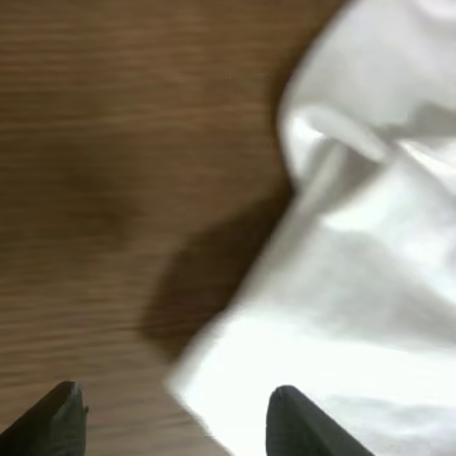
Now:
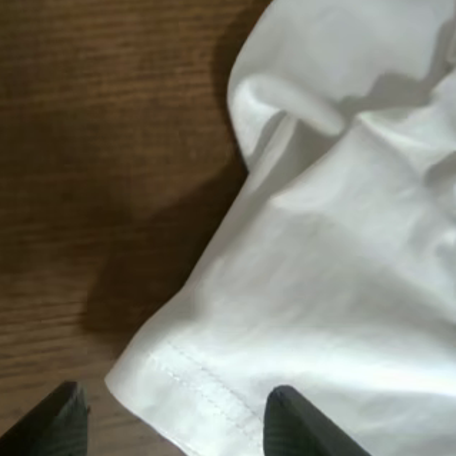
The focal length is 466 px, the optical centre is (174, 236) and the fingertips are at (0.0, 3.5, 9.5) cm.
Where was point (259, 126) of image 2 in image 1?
[309, 151]
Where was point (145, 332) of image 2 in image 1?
[199, 339]
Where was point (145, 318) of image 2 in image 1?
[199, 325]
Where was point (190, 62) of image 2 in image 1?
[247, 90]
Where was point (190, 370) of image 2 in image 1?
[242, 376]
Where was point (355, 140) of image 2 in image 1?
[396, 166]
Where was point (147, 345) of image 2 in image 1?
[201, 352]
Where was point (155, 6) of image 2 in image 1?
[219, 39]
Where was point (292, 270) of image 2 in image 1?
[338, 285]
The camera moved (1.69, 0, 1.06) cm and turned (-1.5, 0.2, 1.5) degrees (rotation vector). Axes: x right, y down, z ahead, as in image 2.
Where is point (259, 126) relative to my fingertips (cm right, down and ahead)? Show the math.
Match in image 1: (309, 151)
Lens distortion: small
With the camera's turn undone = (309, 151) rotated by (1.5, -0.2, -1.5) degrees = (306, 135)
Parallax in x = 306 - 259 = 47 px
Pixels from centre = 306 - 174 = 132 px
Depth = (focal length * move right - pixels from centre * move ahead) / parallax = (466 * 1.69 - 132 * 1.06) / 47 = (787.54 - 139.92) / 47 = 647.62 / 47 = 13.8 cm
Right of the camera = (x - centre x) * depth / focal length = (259 - 174) * 13.8 / 466 = 2.5 cm
Down from the camera = (y - centre y) * depth / focal length = (126 - 236) * 13.8 / 466 = -3.3 cm
Offset = (right, down, depth) - fingertips = (2.5, -3.3, 13.8) - (0.0, 3.5, 9.5) = (2.5, -6.8, 4.3) cm
Would the fingertips close on that exact spot? no
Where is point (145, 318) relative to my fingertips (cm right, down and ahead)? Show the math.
Match in image 1: (199, 325)
Lens distortion: small
With the camera's turn undone = (199, 325) rotated by (1.5, -0.2, -1.5) degrees = (199, 312)
Parallax in x = 199 - 145 = 54 px
Pixels from centre = 199 - 174 = 25 px
Depth = (focal length * move right - pixels from centre * move ahead) / parallax = (466 * 1.69 - 25 * 1.06) / 54 = (787.54 - 26.5) / 54 = 761.04 / 54 = 14.1 cm
Right of the camera = (x - centre x) * depth / focal length = (145 - 174) * 14.1 / 466 = -0.9 cm
Down from the camera = (y - centre y) * depth / focal length = (318 - 236) * 14.1 / 466 = 2.5 cm
Offset = (right, down, depth) - fingertips = (-0.9, 2.5, 14.1) - (0.0, 3.5, 9.5) = (-0.9, -1.0, 4.6) cm
Would the fingertips close on that exact spot? no
